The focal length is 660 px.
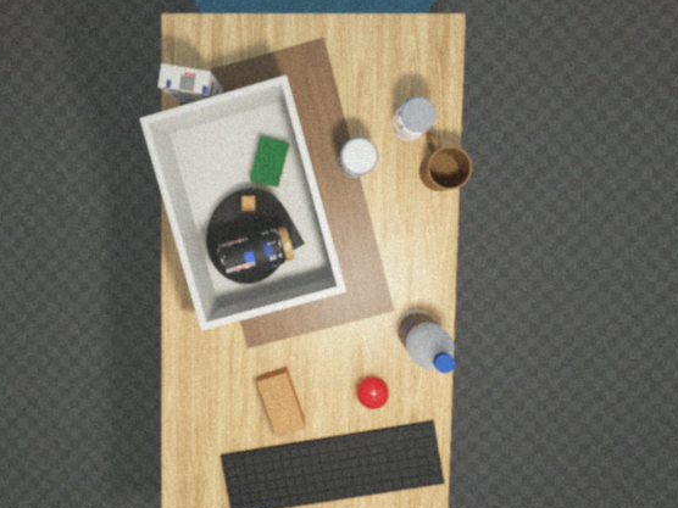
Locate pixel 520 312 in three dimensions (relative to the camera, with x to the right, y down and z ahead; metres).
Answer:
(0.559, 0.182, 2.100)

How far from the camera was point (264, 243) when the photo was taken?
1132 millimetres

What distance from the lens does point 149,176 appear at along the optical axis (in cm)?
202.5

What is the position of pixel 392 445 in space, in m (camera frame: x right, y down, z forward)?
(0.104, 0.380, 1.316)

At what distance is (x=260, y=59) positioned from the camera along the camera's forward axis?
4.167ft

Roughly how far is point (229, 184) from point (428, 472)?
69.3cm

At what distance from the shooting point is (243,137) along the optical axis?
4.186 ft

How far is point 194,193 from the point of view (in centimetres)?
128.0

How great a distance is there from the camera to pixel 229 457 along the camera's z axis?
1.308 metres

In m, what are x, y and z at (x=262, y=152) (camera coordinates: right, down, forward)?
(-0.146, -0.193, 1.252)

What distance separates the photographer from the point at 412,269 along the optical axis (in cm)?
131.0

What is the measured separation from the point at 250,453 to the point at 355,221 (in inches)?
20.12

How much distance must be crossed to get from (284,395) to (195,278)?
0.971 ft

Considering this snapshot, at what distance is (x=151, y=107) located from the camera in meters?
2.011

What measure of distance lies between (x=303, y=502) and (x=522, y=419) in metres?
1.032

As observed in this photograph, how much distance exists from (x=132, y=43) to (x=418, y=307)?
50.82 inches

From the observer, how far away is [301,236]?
1.294m

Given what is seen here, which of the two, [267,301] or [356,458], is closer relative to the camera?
[267,301]

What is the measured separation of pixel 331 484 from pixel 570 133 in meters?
1.324
